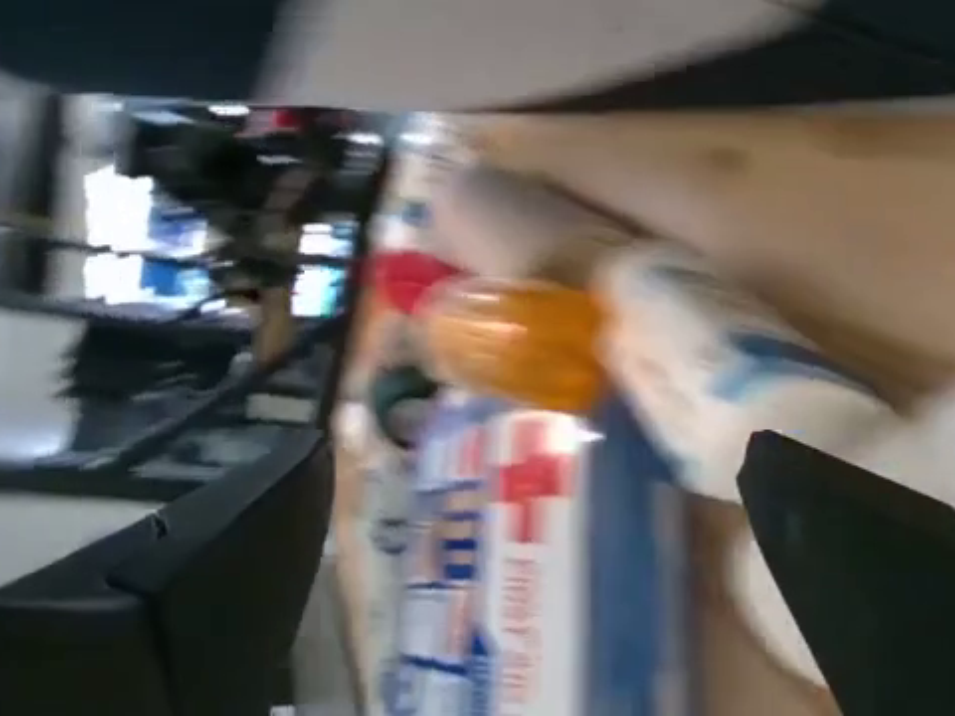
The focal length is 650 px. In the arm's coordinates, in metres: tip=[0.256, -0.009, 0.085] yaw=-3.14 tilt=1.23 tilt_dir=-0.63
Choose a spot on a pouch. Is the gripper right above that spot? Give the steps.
Pouch: at (496, 520)
Where the gripper would land: (948, 479)
Error right in the image ≈ -0.130 m
Error up in the image ≈ -0.011 m
Image right, in the arm's axes = (cos(yaw), sin(yaw)) = (cos(-3.14), sin(-3.14)) = (-1.000, -0.002)
Image up, in the arm's axes = (-sin(yaw), cos(yaw)) = (0.002, -1.000)
Move = error right * image right + error up * image up = -0.130 * (-1.000, -0.002) + (-0.011) * (0.002, -1.000) = (0.130, 0.011) m
New position = tip + move = (0.256, -0.009) + (0.130, 0.011) = (0.386, 0.002) m
Length of the move = sqrt(0.130^2 + 0.011^2) = 0.130 m
Lined up (within 0.02 m)? 0.130 >= 0.02, so no
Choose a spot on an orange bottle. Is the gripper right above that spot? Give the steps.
Orange bottle: at (516, 341)
Where the gripper would land: (948, 479)
Error right in the image ≈ -0.087 m
Error up in the image ≈ 0.046 m
Image right, in the arm's axes = (cos(yaw), sin(yaw)) = (cos(-3.14), sin(-3.14)) = (-1.000, -0.002)
Image up, in the arm's axes = (-sin(yaw), cos(yaw)) = (0.002, -1.000)
Move = error right * image right + error up * image up = -0.087 * (-1.000, -0.002) + 0.046 * (0.002, -1.000) = (0.087, -0.046) m
New position = tip + move = (0.256, -0.009) + (0.087, -0.046) = (0.343, -0.055) m
Length of the move = sqrt(0.087^2 + (-0.046)^2) = 0.098 m
Lined up (within 0.02 m)? 0.098 >= 0.02, so no
